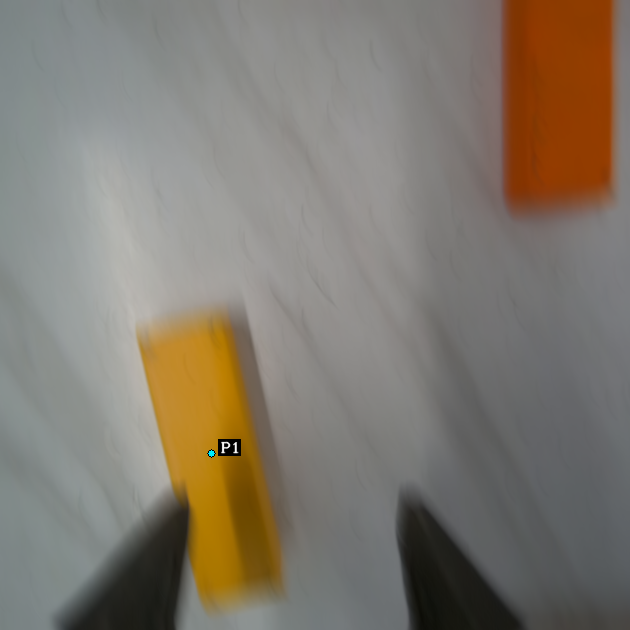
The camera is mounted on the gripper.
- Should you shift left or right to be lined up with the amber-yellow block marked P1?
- Left
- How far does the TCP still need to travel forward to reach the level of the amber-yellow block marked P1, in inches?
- 0.9 inches
